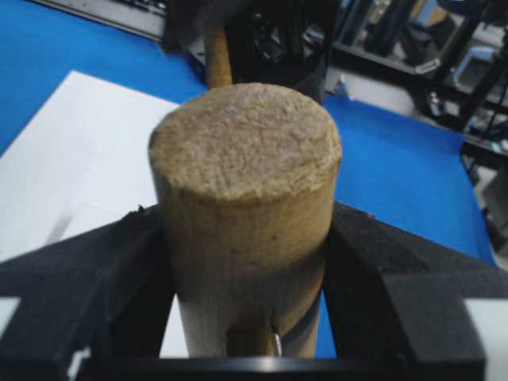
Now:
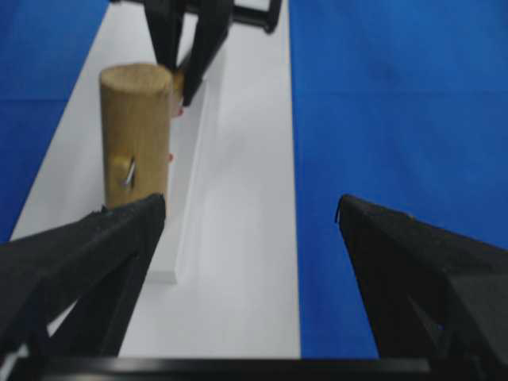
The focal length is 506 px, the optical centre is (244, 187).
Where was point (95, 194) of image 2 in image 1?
out of view
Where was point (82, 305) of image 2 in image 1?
on the gripper
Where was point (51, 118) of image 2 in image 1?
out of view
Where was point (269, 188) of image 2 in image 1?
out of view
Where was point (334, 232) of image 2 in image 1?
out of view
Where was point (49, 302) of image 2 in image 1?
on the gripper
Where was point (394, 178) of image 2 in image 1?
out of view
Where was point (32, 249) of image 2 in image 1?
on the gripper
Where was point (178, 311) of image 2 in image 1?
out of view
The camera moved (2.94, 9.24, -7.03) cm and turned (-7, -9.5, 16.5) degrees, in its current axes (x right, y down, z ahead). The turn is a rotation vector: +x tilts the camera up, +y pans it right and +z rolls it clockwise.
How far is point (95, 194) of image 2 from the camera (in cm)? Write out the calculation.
Match in image 1: out of view, so can't triangulate
Depth: about 41.5 cm
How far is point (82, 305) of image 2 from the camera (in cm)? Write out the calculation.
Match in image 1: it moves with the camera, so can't triangulate
Depth: about 13.3 cm
